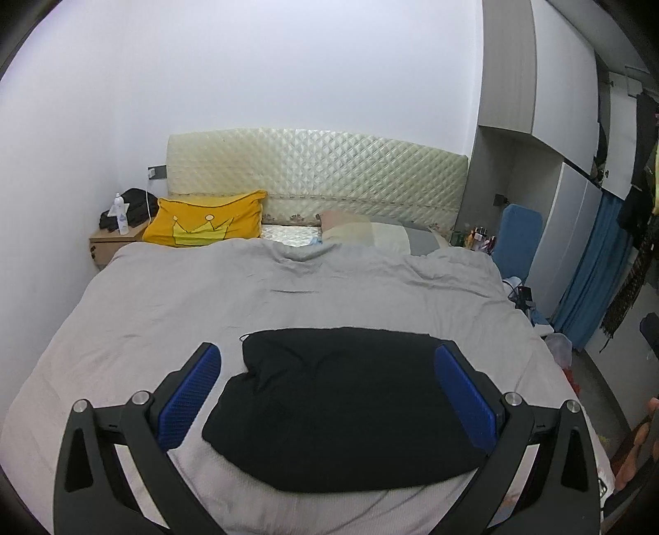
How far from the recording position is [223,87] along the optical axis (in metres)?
0.995

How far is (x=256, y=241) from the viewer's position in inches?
34.20

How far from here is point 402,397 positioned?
1.126ft

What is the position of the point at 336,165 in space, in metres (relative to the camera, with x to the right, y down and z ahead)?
(0.049, -0.534, 1.202)

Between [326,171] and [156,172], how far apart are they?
1018 millimetres

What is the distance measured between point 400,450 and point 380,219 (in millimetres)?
1067

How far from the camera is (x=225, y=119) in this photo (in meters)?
1.089

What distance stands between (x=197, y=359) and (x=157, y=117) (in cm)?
159.5

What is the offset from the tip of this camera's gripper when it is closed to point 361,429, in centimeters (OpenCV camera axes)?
(4.8, 18.6, 17.1)

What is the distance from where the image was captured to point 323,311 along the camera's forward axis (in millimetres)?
735

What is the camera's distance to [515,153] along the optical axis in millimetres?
1164

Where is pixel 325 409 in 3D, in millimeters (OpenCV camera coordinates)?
(-2, 195, 319)

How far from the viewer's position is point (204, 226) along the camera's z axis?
1.033 meters

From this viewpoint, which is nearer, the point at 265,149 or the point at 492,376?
the point at 492,376

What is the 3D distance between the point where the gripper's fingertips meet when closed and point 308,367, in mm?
300

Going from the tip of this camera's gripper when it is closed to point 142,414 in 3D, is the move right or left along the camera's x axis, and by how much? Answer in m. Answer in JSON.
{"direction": "left", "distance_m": 0.058}

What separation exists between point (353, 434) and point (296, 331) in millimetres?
230

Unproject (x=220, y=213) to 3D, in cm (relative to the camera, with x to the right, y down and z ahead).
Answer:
(-49.8, -27.0, 110.1)

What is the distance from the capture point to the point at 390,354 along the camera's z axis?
1.369 ft

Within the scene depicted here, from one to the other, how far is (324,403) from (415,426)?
0.142m

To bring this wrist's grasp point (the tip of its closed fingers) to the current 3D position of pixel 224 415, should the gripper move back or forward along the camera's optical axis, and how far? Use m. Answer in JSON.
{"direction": "forward", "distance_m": 0.174}

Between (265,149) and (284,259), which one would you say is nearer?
(284,259)

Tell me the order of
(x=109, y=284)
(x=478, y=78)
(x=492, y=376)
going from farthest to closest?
(x=478, y=78)
(x=109, y=284)
(x=492, y=376)

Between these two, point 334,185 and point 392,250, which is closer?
point 392,250

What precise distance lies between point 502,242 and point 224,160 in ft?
4.728

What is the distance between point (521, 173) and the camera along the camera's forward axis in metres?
1.152

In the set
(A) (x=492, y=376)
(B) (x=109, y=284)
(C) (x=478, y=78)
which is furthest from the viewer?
(C) (x=478, y=78)
